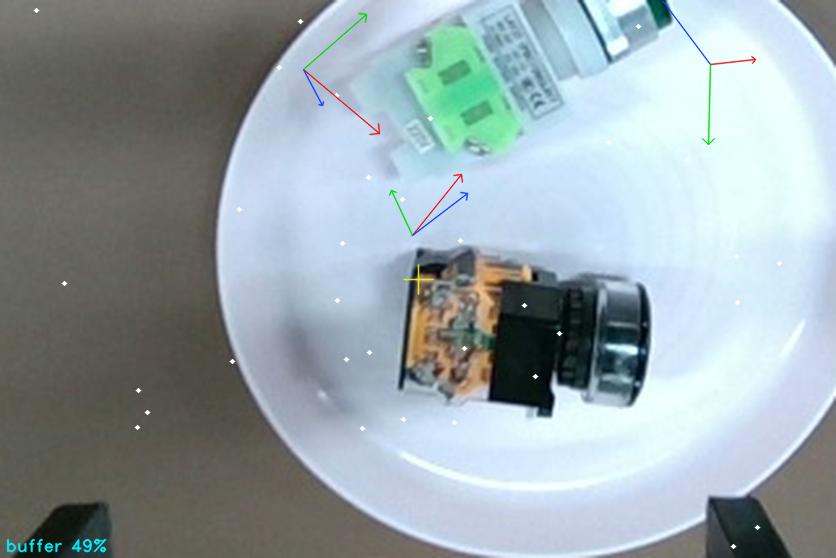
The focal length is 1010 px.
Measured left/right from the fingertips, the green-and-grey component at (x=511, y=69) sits 2.1 centimeters to the right.
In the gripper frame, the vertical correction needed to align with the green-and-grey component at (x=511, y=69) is 6.9 centimeters up.
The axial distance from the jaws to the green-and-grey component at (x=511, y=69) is 10.1 centimeters.
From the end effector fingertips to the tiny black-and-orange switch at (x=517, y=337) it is 11.1 centimeters.
